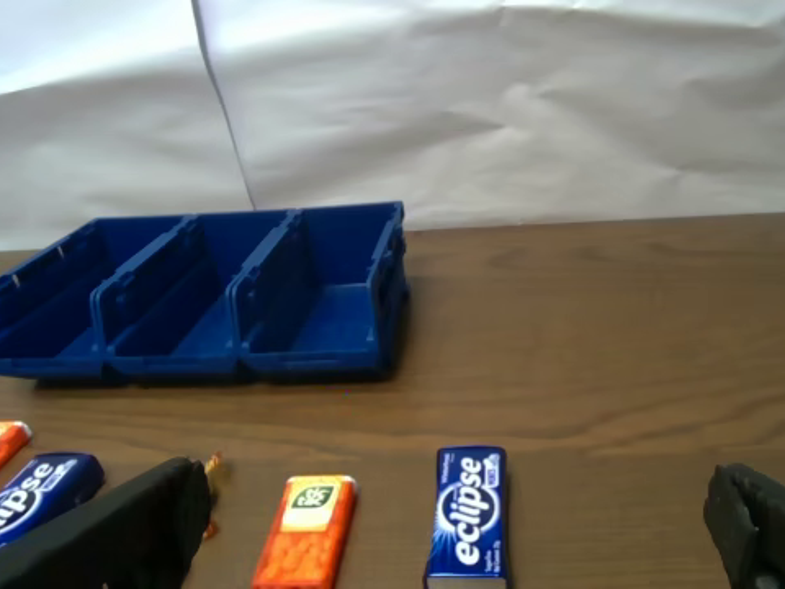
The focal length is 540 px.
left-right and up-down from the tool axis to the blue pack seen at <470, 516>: right 0.001 meters, down 0.136 meters
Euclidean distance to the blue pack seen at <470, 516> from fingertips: 0.169 meters
